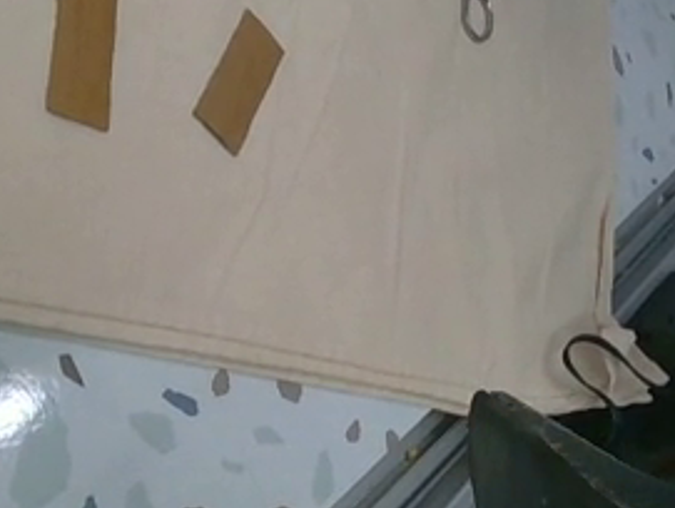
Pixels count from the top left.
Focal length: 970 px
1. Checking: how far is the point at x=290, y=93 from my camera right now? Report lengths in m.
Somewhere near 0.395 meters.
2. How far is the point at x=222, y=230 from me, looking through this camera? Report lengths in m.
I'd say 0.357 meters.
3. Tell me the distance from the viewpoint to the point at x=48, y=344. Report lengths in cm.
Estimated at 30.0 centimeters.
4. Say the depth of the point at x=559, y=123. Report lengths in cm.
I'd say 55.5 centimeters.
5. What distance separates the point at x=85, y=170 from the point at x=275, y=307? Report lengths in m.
roughly 0.094 meters
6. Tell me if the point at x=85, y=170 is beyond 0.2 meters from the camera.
yes
